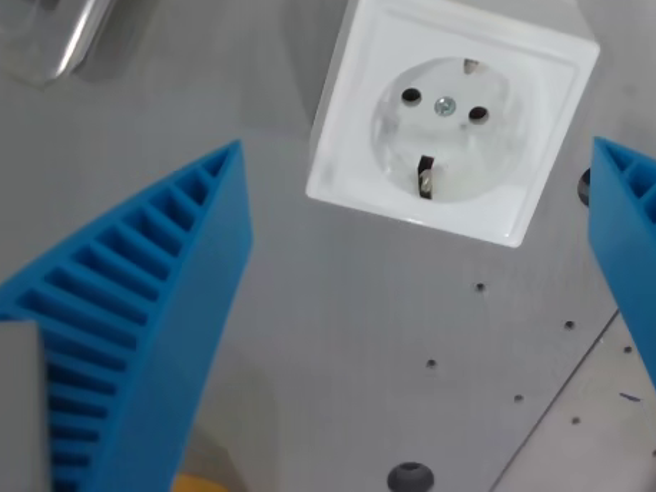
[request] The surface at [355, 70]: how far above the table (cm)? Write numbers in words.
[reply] Five centimetres
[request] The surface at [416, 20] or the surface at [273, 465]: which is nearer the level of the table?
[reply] The surface at [273, 465]
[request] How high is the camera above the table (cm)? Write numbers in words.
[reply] Twenty-five centimetres
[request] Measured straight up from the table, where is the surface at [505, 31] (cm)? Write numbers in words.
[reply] Five centimetres
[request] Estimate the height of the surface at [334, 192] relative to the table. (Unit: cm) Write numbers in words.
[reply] Five centimetres
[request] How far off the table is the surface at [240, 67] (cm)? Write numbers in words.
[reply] Zero centimetres
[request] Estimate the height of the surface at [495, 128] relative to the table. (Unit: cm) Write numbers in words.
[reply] Four centimetres
